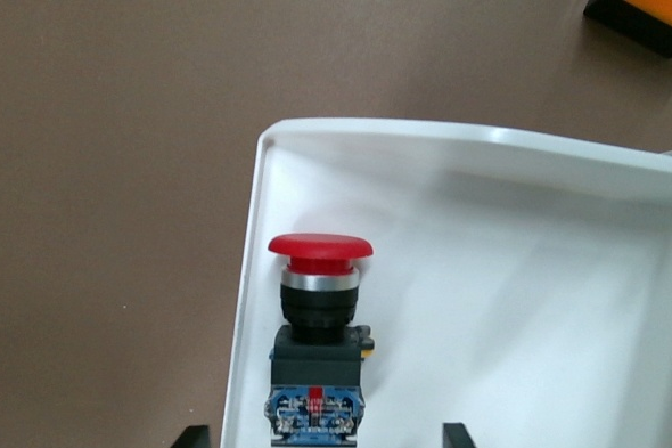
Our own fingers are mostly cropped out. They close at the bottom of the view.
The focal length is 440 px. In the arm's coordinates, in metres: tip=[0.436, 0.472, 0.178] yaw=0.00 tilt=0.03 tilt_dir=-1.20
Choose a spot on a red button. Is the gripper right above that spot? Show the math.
Red button: pixel (317, 342)
Where the gripper would land: (327, 429)
Gap right in the picture ≈ -0.004 m
Gap up in the picture ≈ 0.034 m
Picture right, in the arm's axes = (cos(yaw), sin(yaw)) = (cos(0.00), sin(0.00)) = (1.000, 0.000)
Picture up, in the arm's axes = (-sin(yaw), cos(yaw)) = (0.000, 1.000)
Move = gap right * picture right + gap up * picture up = -0.004 * (1.000, 0.000) + 0.034 * (0.000, 1.000) = (-0.004, 0.034) m
New position = tip + move = (0.436, 0.472) + (-0.004, 0.034) = (0.432, 0.506) m
Length of the move = sqrt((-0.004)^2 + 0.034^2) = 0.034 m
Lined up (within 0.02 m)? 0.034 >= 0.02, so no
